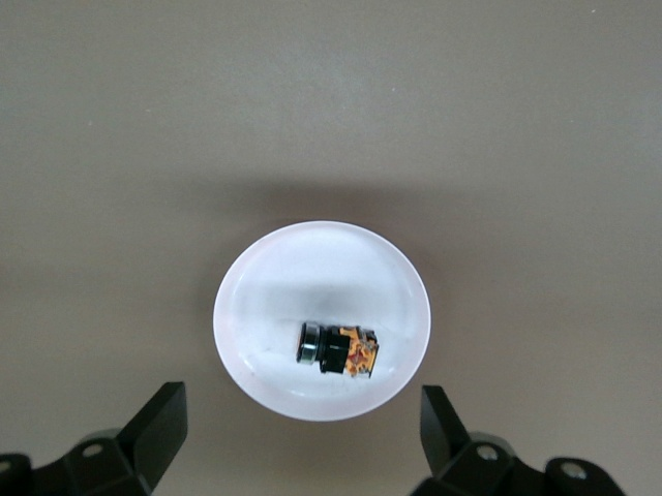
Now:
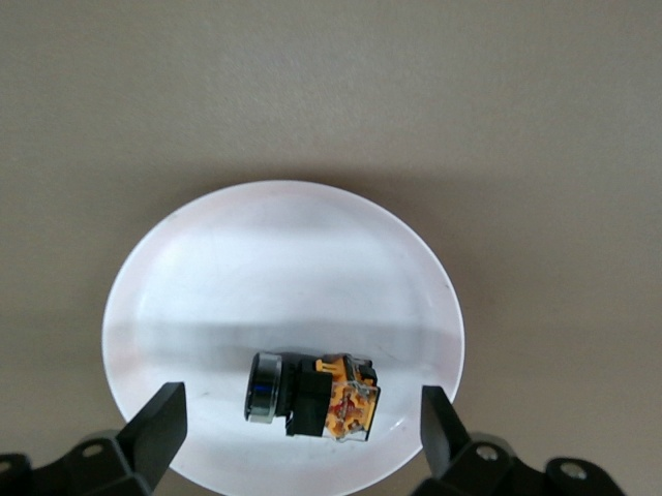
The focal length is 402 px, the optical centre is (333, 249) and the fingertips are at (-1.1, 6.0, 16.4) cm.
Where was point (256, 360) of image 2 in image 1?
[304, 326]
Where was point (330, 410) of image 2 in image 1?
[348, 358]
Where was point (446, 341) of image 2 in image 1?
[419, 321]
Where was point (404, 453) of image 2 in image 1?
[392, 390]
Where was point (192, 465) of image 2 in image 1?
[262, 391]
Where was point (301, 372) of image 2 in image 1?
[331, 335]
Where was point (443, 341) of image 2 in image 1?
[418, 321]
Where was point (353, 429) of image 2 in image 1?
[361, 370]
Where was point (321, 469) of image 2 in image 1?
[340, 399]
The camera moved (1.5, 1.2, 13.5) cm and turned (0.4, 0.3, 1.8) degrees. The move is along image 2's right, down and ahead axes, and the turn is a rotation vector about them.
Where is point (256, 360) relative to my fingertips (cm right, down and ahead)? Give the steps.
In image 1: (304, 326)
Lens distortion: small
Without the rotation = (304, 326) rotated by (-0.4, -0.3, -1.8) degrees = (304, 330)
Shift in x = 304 - 256 = 48 px
Pixels from centre = 304 - 333 = -29 px
Depth = (focal length * move right - pixels from centre * move ahead) / shift = (402 * 1.5 - (-29) * 13.5) / 48 = (603 - (-391.5)) / 48 = 994.5 / 48 = 20.7 cm
Right of the camera = (x - centre x) * depth / focal length = (256 - 333) * 20.7 / 402 = -4.0 cm
Down from the camera = (y - centre y) * depth / focal length = (360 - 249) * 20.7 / 402 = 5.7 cm
From the fingertips = (right, down, depth) - fingertips = (-4.0, 5.7, 20.7) - (-1.1, 6.0, 16.4) = (-2.9, -0.3, 4.3) cm
Between the fingers? no
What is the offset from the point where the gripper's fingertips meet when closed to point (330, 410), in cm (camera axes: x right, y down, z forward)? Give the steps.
In image 1: (348, 358)
Lens distortion: small
Without the rotation = (348, 358) rotated by (-0.4, -0.3, -1.8) degrees = (349, 361)
Shift in y = 361 - 410 = -49 px
Pixels from centre = 361 - 249 = 112 px
Depth = (focal length * move down - pixels from centre * move ahead) / shift = (402 * 1.2 - 112 * 13.5) / (-49) = (482.4 - 1512) / (-49) = -1029.6 / (-49) = 21.0 cm
Right of the camera = (x - centre x) * depth / focal length = (330 - 333) * 21.0 / 402 = -0.2 cm
Down from the camera = (y - centre y) * depth / focal length = (410 - 249) * 21.0 / 402 = 8.4 cm
From the fingertips = (right, down, depth) - fingertips = (-0.2, 8.4, 21.0) - (-1.1, 6.0, 16.4) = (0.9, 2.4, 4.6) cm
Between the fingers? no
